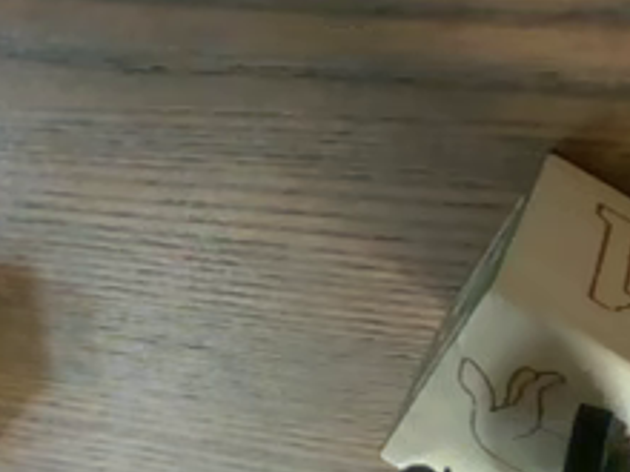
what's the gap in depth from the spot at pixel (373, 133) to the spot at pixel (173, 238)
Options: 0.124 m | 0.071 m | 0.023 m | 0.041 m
0.023 m
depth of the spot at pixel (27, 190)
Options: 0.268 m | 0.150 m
0.150 m
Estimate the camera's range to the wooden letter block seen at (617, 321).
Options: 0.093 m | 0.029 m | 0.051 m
0.093 m
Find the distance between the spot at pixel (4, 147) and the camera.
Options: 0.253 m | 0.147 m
0.147 m
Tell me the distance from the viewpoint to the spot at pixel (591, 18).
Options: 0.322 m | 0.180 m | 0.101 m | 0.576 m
0.101 m
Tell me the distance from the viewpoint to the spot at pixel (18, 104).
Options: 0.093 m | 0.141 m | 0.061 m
0.141 m
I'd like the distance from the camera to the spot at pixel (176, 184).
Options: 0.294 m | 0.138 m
0.138 m
